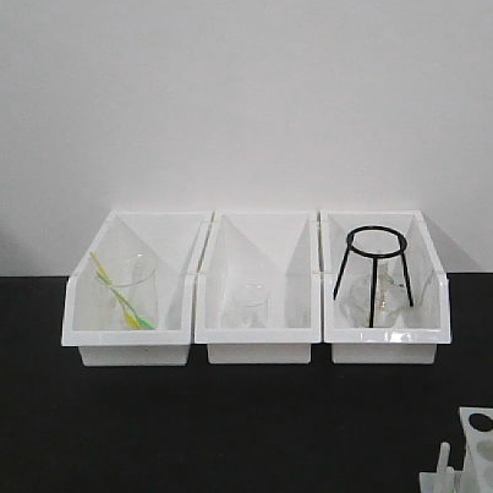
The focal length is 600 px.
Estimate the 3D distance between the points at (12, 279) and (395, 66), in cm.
68.0
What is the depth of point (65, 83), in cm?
83.7
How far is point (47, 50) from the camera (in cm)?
81.9
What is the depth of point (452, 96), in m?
0.844
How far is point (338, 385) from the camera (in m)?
0.747
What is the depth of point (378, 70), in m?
0.830
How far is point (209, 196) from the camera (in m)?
0.905
